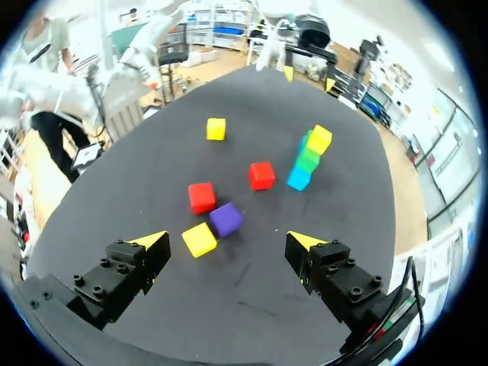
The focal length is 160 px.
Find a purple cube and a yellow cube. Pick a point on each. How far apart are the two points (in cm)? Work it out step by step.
Purple cube: pixel (226, 218), depth ≈ 19.0 cm
Yellow cube: pixel (199, 239), depth ≈ 17.1 cm
Difference across the image ≈ 3.7 cm
Depth difference = 19.0 − 17.1 = 1.9 cm
Straight-line distance = √(difference across the image² + depth difference²) = √(3.7² + 1.9²) = 4.2 cm
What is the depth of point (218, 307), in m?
0.151
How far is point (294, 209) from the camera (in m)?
0.239
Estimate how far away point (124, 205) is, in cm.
21.0
